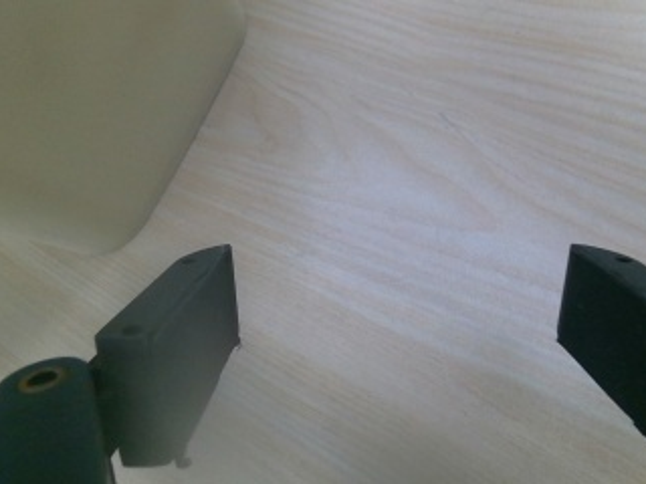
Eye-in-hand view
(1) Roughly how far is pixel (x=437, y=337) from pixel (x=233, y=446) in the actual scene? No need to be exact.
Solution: 82 millimetres
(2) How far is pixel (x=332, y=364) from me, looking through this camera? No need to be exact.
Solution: 158 millimetres
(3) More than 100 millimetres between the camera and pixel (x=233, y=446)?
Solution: yes
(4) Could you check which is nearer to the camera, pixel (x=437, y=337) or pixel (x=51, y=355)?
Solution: pixel (x=437, y=337)
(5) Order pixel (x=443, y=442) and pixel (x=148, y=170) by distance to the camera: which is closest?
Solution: pixel (x=443, y=442)
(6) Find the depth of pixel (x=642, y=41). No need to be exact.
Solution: 163 millimetres
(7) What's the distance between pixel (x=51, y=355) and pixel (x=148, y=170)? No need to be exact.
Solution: 85 millimetres
